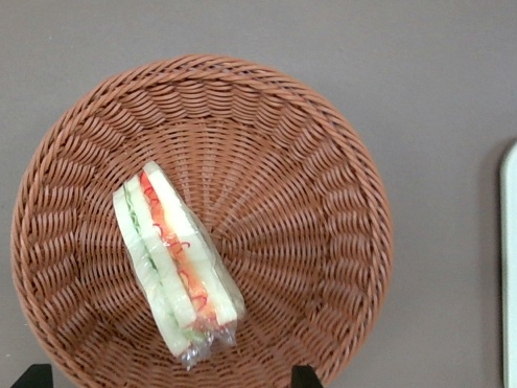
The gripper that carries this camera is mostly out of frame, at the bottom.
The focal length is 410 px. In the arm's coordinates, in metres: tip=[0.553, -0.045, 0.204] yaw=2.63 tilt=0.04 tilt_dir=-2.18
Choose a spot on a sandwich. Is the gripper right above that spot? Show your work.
Sandwich: at (175, 264)
Spot straight below the gripper: (184, 311)
Offset right in the image: about -0.006 m
Offset up in the image: about 0.025 m
Image right, in the arm's axes = (cos(yaw), sin(yaw)) = (cos(2.63), sin(2.63)) = (-0.872, 0.490)
Image up, in the arm's axes = (-sin(yaw), cos(yaw)) = (-0.490, -0.872)
Move = offset right * image right + offset up * image up = -0.006 * (-0.872, 0.490) + 0.025 * (-0.490, -0.872) = (-0.007, -0.025) m
New position = tip + move = (0.553, -0.045) + (-0.007, -0.025) = (0.546, -0.070) m
Length of the move = sqrt((-0.007)^2 + (-0.025)^2) = 0.026 m
Lined up (within 0.02 m)? 0.026 >= 0.02, so no
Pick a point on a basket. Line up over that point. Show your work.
Basket: at (307, 226)
Spot straight below the gripper: (184, 311)
Offset right in the image: about 0.102 m
Offset up in the image: about 0.041 m
Image right, in the arm's axes = (cos(yaw), sin(yaw)) = (cos(2.63), sin(2.63)) = (-0.872, 0.490)
Image up, in the arm's axes = (-sin(yaw), cos(yaw)) = (-0.490, -0.872)
Move = offset right * image right + offset up * image up = 0.102 * (-0.872, 0.490) + 0.041 * (-0.490, -0.872) = (-0.109, 0.014) m
New position = tip + move = (0.553, -0.045) + (-0.109, 0.014) = (0.444, -0.031) m
Length of the move = sqrt((-0.109)^2 + 0.014^2) = 0.110 m
Lined up before the move (within 0.02 m)? 0.110 >= 0.02, so no
